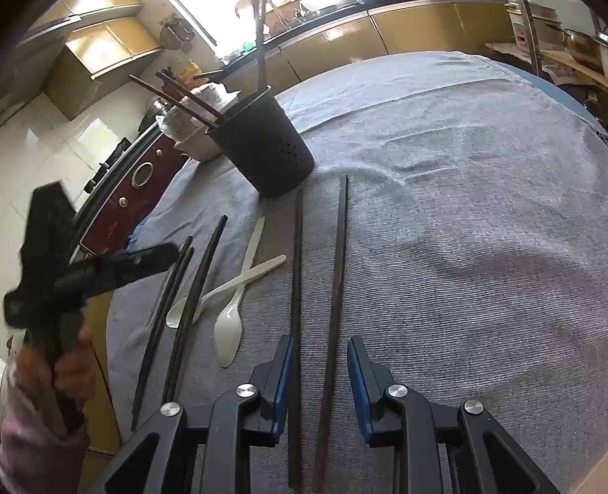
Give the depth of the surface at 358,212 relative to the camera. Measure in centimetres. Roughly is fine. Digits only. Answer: 20
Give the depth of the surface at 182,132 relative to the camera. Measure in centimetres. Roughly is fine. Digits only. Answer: 45
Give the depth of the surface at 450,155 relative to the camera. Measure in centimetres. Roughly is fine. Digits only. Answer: 19
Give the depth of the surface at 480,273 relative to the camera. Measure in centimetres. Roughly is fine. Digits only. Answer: 12
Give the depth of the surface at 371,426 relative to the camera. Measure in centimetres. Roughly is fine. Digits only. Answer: 6
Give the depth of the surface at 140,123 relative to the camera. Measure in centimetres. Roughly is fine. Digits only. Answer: 126
